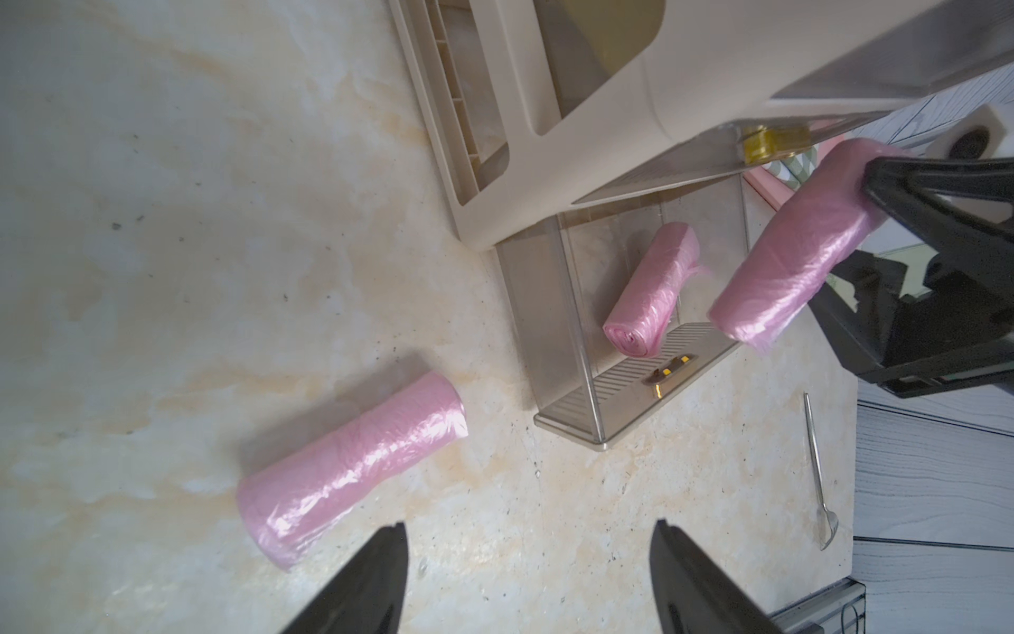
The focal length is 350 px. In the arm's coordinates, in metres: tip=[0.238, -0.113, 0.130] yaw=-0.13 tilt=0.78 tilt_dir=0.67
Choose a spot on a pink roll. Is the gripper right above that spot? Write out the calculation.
Pink roll: pixel (293, 500)
Going straight down, the gripper lands at: (412, 457)
Offset right in the image ≈ -0.048 m
Offset up in the image ≈ -0.010 m
Image right, in the arm's axes = (cos(yaw), sin(yaw)) = (cos(-0.13), sin(-0.13)) = (0.992, -0.130)
Image up, in the arm's axes = (-sin(yaw), cos(yaw)) = (0.130, 0.992)
Move = offset right × image right + offset up × image up = -0.048 × (0.992, -0.130) + (-0.010) × (0.130, 0.992) = (-0.049, -0.004) m
New position = tip + move = (0.238, -0.113) + (-0.049, -0.004) = (0.189, -0.117) m
Length of the move = √((-0.049)² + (-0.004)²) = 0.049 m
Lined up (within 0.02 m)? 0.049 ≥ 0.02, so no
